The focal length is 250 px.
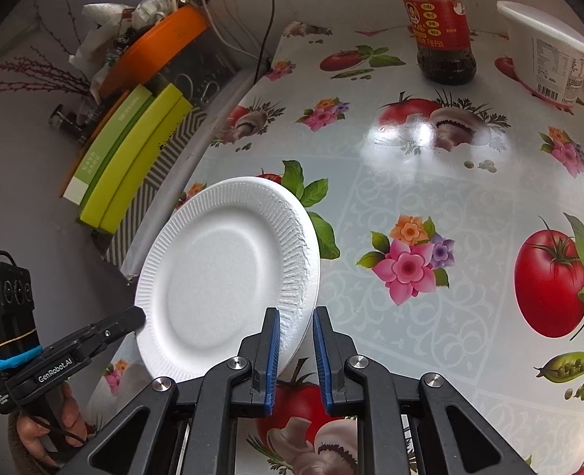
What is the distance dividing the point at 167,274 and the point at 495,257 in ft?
0.817

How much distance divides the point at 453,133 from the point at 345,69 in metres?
0.182

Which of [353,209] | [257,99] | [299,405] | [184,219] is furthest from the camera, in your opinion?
[257,99]

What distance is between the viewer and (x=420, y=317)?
0.398ft

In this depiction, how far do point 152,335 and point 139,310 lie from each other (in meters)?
0.024

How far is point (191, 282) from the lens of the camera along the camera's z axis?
18.2 cm

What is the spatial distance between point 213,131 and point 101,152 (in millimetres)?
203

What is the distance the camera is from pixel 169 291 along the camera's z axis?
7.47 inches

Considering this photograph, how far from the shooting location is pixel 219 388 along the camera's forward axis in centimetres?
6.4

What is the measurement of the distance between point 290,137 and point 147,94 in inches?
12.89

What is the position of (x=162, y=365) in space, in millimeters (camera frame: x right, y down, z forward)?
(-98, 94, 147)

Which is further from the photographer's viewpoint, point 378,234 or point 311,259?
point 378,234

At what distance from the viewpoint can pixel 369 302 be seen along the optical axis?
0.459 ft

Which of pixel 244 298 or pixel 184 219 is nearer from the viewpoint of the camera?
pixel 244 298

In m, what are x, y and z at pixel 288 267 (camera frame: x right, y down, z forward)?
(-0.002, 0.017, 0.142)

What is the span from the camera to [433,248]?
0.133 meters

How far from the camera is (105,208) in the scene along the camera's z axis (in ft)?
1.008

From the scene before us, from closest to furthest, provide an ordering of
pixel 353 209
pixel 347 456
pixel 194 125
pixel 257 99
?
pixel 347 456 → pixel 353 209 → pixel 257 99 → pixel 194 125

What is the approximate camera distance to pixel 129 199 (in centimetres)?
34.0

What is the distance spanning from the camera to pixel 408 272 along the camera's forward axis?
13.5cm

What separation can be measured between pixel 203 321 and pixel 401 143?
0.205 meters

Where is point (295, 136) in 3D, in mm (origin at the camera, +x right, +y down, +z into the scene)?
(4, -104, 241)
